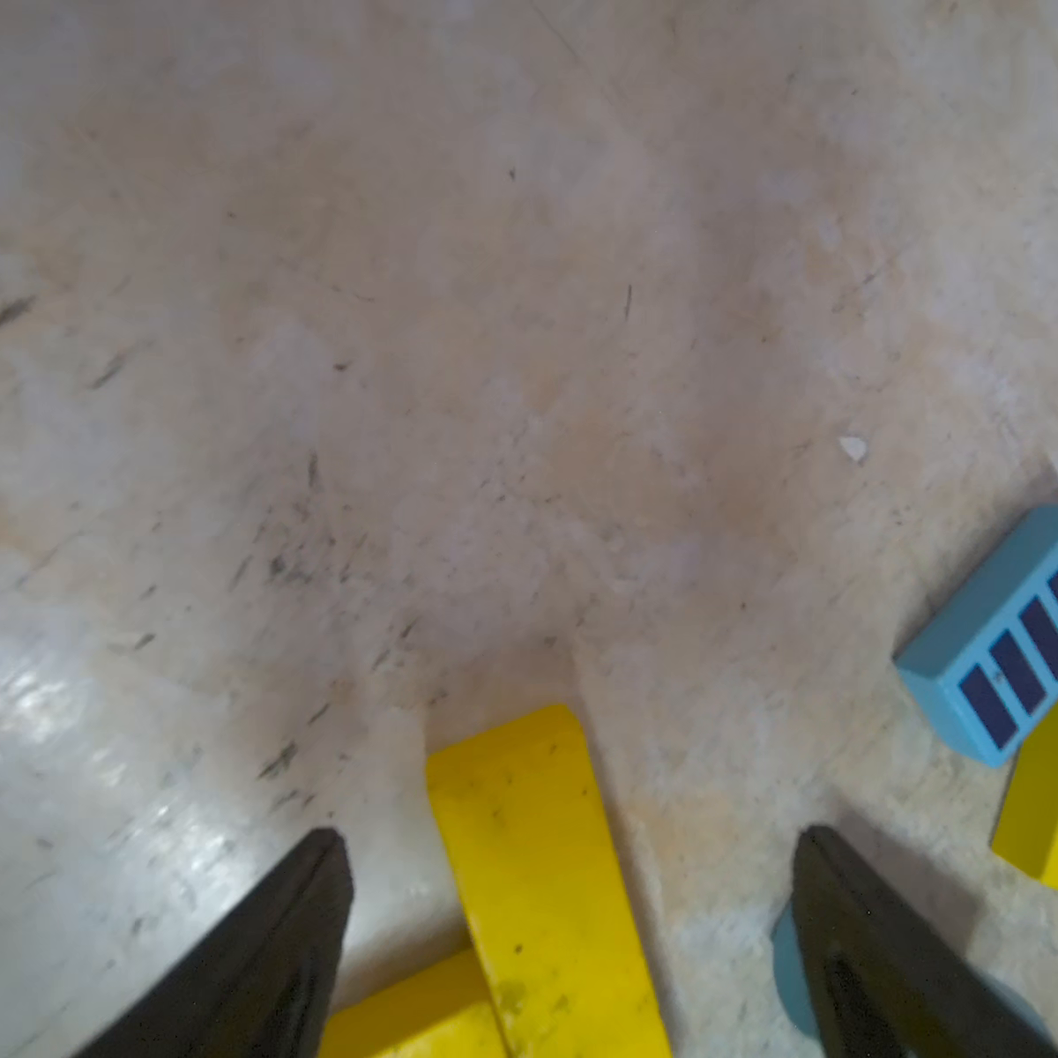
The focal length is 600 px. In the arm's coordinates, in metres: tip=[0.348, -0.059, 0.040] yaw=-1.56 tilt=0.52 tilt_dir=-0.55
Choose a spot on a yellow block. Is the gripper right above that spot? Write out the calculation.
Yellow block: pixel (529, 786)
Spot straight below the gripper: (543, 811)
Error right in the image ≈ -0.002 m
Error up in the image ≈ 0.005 m
Image right, in the arm's axes = (cos(yaw), sin(yaw)) = (cos(-1.56), sin(-1.56)) = (0.011, -1.000)
Image up, in the arm's axes = (-sin(yaw), cos(yaw)) = (1.000, 0.011)
Move = error right × image right + error up × image up = -0.002 × (0.011, -1.000) + 0.005 × (1.000, 0.011) = (0.005, 0.002) m
Goal = tip + move = (0.348, -0.059) + (0.005, 0.002) = (0.353, -0.057) m
Distance to move = √(0.005² + 0.002²) = 0.005 m
Lined up (within 0.02 m)? 0.005 < 0.02, so yes
